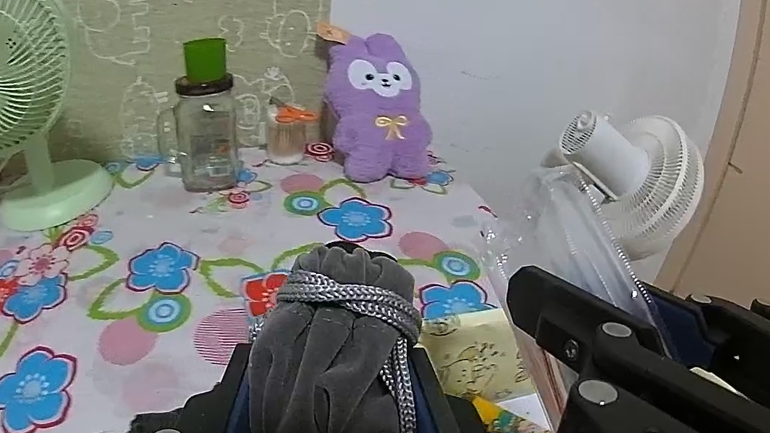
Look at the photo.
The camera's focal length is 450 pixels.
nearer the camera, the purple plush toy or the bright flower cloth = bright flower cloth
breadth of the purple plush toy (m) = 0.114
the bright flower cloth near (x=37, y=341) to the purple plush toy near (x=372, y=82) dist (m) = 0.496
